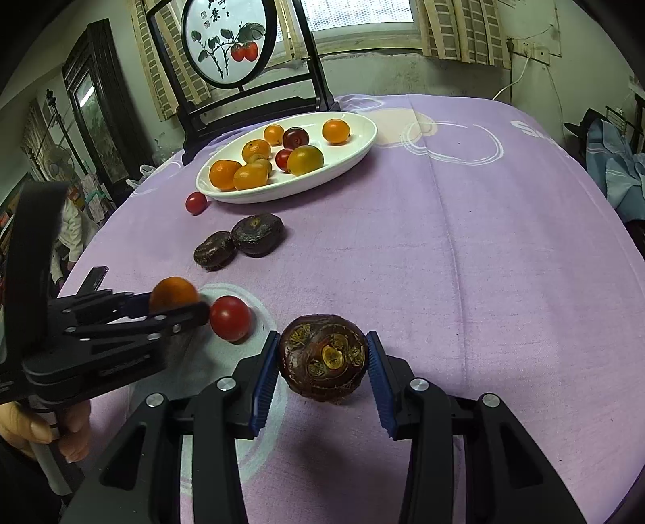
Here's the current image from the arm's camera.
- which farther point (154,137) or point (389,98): point (154,137)
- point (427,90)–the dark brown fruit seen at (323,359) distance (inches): 44
